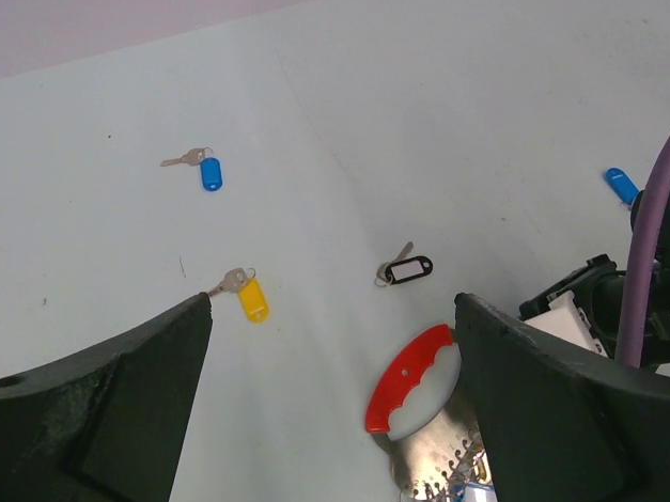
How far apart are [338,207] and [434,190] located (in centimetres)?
10.7

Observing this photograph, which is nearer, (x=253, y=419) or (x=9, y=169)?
(x=253, y=419)

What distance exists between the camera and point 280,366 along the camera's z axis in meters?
0.372

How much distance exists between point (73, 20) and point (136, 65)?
0.287 feet

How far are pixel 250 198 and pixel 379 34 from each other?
0.315 metres

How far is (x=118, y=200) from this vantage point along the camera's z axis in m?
0.465

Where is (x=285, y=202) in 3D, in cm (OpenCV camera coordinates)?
(-5.3, -5.3, 45.5)

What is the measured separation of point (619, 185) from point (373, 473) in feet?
1.268

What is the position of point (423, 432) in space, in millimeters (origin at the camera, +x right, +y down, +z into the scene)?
(73, 149, 341)

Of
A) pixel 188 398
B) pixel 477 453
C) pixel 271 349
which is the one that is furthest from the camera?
pixel 271 349

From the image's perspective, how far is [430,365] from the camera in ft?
1.201

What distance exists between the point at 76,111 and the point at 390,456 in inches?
21.61

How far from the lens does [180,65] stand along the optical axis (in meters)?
0.568

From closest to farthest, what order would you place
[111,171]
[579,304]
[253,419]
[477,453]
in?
1. [579,304]
2. [477,453]
3. [253,419]
4. [111,171]

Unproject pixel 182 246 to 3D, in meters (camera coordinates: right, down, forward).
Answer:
(-0.159, -0.005, 0.434)

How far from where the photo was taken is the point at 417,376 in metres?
0.361

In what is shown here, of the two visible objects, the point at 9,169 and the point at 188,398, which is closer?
the point at 188,398

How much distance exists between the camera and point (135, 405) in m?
0.094

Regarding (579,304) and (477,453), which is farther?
(477,453)

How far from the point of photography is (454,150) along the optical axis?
48.0 cm

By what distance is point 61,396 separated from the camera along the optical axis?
0.069m

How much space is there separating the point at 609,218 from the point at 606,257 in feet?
0.540

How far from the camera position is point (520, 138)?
1.590 ft
